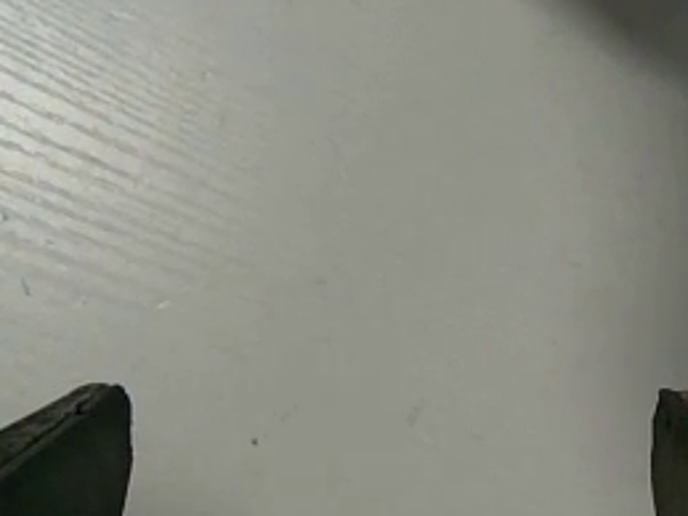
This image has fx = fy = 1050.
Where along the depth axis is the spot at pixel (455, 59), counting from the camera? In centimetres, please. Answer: approximately 30cm
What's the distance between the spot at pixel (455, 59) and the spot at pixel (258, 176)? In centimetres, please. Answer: approximately 7cm
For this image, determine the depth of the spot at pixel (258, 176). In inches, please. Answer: approximately 10in
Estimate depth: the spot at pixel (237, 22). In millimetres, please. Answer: approximately 258mm
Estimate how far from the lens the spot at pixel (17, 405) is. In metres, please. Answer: approximately 0.23m
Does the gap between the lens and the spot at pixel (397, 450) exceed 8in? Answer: yes
